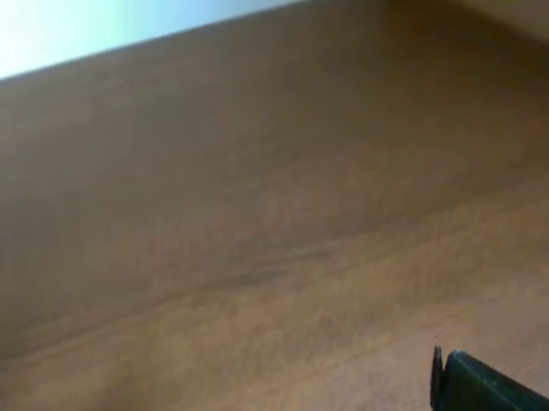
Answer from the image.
Prompt: What's the distance to pixel (35, 7) from the camera position, in cm?
Response: It's about 51.8 centimeters away.

Prompt: What's the distance to pixel (281, 68) from the camera position, in cm?
Response: It's about 54.0 centimeters away.

Prompt: What's the distance to pixel (466, 408) from the camera position, in cm?
Response: It's about 8.9 centimeters away.

Prompt: What's the distance to pixel (347, 248) from the camera position, in cm?
Response: It's about 34.5 centimeters away.

